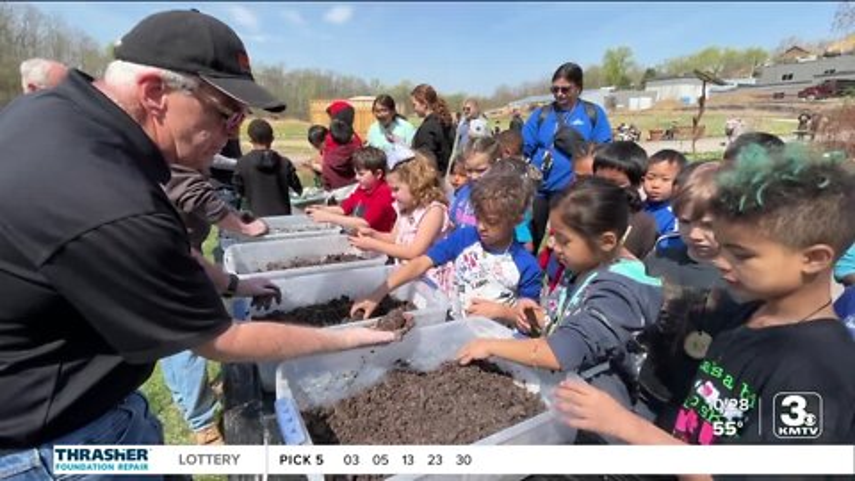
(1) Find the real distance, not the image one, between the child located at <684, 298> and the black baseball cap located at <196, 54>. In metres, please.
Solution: approx. 1.098 m
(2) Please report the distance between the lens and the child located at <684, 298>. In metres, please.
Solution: approx. 1.368 m
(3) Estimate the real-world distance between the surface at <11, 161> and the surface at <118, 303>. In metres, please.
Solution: approx. 0.261 m
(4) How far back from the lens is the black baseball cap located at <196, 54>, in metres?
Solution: approx. 1.019 m
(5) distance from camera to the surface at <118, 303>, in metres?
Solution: approx. 0.910 m
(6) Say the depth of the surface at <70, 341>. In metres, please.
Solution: approx. 0.981 m
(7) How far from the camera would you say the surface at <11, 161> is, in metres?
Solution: approx. 0.910 m
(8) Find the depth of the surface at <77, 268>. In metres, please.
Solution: approx. 0.884 m
